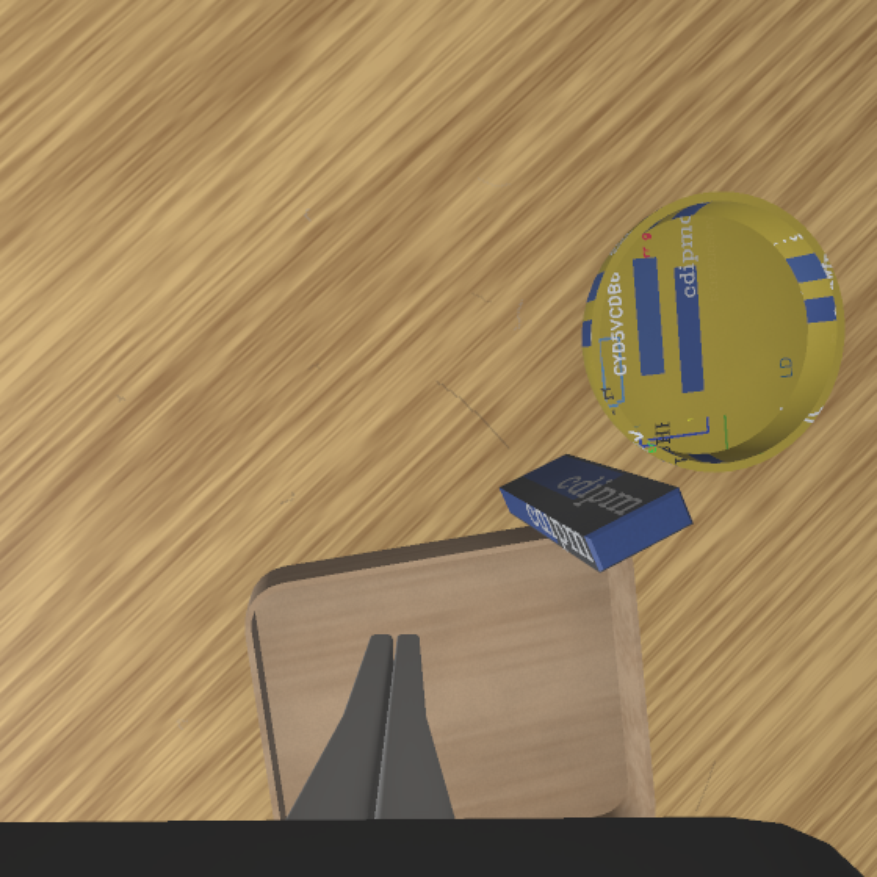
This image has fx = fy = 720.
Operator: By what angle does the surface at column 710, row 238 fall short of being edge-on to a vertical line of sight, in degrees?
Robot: 90 deg.
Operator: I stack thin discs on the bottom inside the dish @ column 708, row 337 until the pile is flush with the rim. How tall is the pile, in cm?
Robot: 1.1 cm.
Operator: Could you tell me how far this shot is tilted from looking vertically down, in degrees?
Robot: 12 deg.
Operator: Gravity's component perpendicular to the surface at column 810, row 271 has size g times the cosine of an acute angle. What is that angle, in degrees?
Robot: 82 deg.
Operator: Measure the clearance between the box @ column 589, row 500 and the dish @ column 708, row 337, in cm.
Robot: 1.5 cm.
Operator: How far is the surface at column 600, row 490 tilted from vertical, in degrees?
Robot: 0 deg.
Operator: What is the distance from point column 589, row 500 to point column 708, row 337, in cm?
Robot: 8.3 cm.
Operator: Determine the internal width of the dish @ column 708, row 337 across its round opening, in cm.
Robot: 7.5 cm.
